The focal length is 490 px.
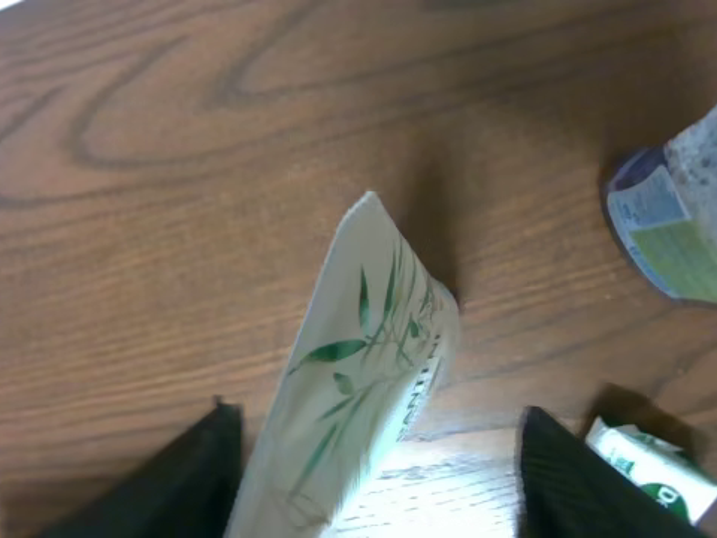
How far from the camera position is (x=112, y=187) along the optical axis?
0.311 m

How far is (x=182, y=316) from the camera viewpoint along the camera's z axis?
30.1 cm

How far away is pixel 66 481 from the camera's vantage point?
1.046 feet

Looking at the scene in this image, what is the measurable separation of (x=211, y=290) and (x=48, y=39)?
0.655 feet

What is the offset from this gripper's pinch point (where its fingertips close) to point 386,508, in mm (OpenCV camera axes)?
(12, 101, 178)

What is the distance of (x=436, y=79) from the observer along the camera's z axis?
267 millimetres

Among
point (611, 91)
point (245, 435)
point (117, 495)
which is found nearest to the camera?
point (117, 495)

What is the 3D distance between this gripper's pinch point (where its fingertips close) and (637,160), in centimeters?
17.6

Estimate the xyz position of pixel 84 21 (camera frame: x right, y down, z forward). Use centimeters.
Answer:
(-17.6, -15.9, 31.5)

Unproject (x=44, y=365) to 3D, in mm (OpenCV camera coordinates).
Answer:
(-204, 63, 323)

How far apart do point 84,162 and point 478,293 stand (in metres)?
0.260

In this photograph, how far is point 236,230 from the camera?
293 millimetres

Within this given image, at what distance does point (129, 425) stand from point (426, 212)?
22.6 centimetres

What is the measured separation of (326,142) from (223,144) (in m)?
0.064

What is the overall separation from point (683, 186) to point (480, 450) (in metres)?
0.171

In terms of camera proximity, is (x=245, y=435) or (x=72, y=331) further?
(x=72, y=331)

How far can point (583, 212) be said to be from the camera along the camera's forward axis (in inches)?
9.85

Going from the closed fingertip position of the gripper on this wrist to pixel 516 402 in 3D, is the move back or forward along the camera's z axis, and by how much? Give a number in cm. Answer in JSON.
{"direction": "forward", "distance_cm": 16.3}

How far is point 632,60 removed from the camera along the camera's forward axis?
24.5cm

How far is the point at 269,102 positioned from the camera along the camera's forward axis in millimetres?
289

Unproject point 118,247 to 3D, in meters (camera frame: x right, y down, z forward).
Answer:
(-0.150, -0.014, 0.311)

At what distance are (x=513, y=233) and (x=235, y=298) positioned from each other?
0.165 m

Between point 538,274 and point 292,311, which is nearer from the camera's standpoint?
point 538,274

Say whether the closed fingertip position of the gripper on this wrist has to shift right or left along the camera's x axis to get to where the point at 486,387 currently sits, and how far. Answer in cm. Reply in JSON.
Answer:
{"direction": "right", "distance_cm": 6.6}

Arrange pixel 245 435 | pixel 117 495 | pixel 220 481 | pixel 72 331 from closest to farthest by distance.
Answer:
pixel 117 495, pixel 220 481, pixel 245 435, pixel 72 331

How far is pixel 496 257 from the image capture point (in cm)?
26.0

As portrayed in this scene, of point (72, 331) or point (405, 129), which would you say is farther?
point (72, 331)
